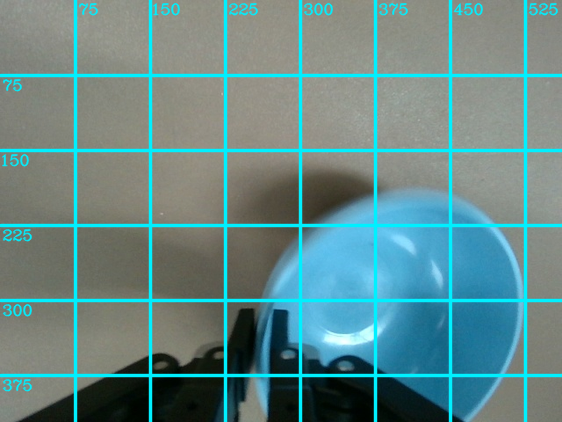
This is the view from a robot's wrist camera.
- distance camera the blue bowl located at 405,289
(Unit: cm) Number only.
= 18.9
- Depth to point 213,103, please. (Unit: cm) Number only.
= 15.9
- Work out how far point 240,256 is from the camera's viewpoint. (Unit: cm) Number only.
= 18.4
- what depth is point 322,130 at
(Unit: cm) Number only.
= 16.9
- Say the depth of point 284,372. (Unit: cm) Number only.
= 11.0
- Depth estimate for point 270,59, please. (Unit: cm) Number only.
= 15.6
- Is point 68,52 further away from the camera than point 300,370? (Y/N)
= Y.
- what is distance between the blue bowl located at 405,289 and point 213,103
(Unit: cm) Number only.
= 14.1
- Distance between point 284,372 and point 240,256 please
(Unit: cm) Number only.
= 8.2
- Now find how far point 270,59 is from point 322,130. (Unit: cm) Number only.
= 4.1
